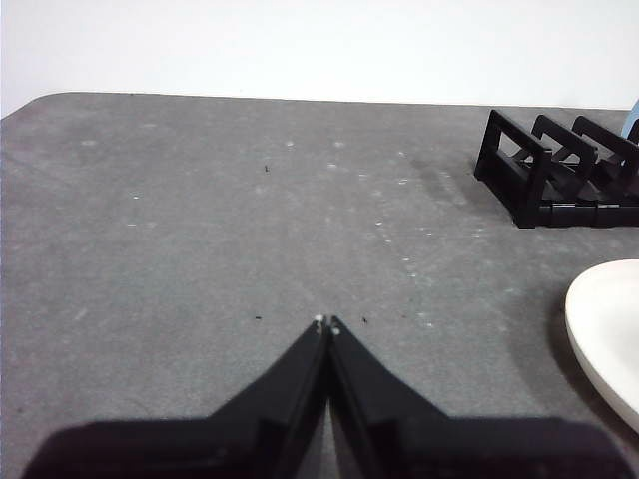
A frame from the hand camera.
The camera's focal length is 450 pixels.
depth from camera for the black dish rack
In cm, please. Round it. around 42 centimeters
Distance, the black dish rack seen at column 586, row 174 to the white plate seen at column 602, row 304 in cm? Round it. around 15 centimeters
